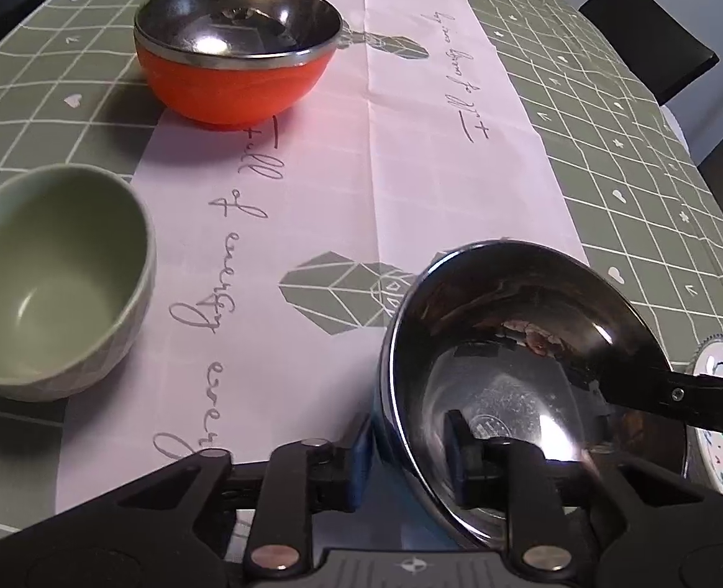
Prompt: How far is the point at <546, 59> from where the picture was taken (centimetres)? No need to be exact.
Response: Maybe 51cm.

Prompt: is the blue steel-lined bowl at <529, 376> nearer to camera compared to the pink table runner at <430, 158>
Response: yes

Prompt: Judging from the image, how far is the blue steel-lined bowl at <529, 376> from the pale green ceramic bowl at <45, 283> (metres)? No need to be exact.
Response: Looks like 0.23m.

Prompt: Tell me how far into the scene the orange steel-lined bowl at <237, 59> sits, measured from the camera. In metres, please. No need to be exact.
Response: Approximately 0.21m.

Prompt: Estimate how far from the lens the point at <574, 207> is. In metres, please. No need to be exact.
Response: Looks like 0.33m.

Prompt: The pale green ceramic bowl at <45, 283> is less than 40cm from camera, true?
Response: yes

